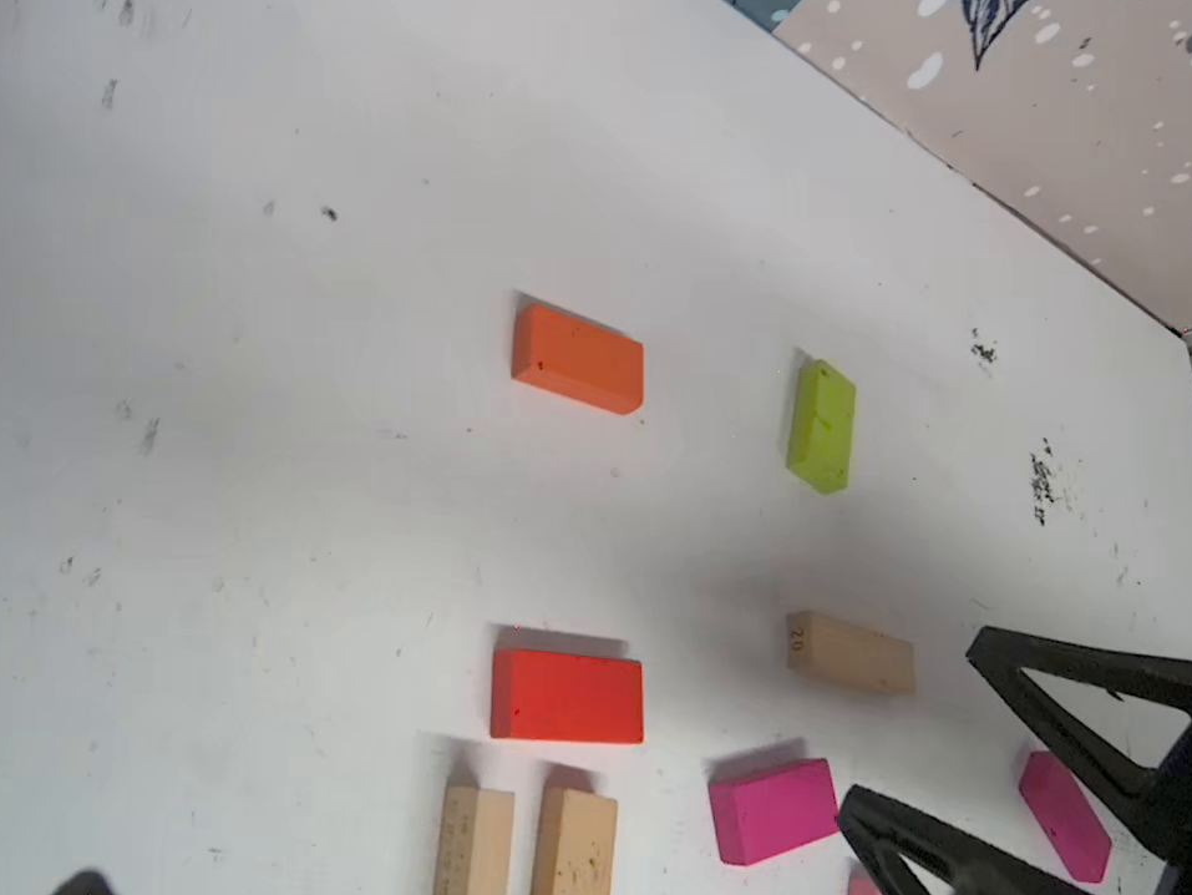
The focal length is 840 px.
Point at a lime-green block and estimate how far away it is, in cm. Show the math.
Location: (825, 393)
Endpoints: (815, 488), (830, 365)
Size in the image = √((830 − 815)² + (488 − 365)²) = 124 px
Real size ≈ 6.4 cm
Distance = focal length × real size / size in the image = 840 × 6.4 / 124 = 43.4 cm
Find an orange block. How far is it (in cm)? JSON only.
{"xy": [576, 362], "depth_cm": 35.7}
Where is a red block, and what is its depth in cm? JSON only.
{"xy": [576, 699], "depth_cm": 31.3}
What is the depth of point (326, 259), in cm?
32.5
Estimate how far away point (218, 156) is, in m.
0.313
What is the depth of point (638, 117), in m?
0.449
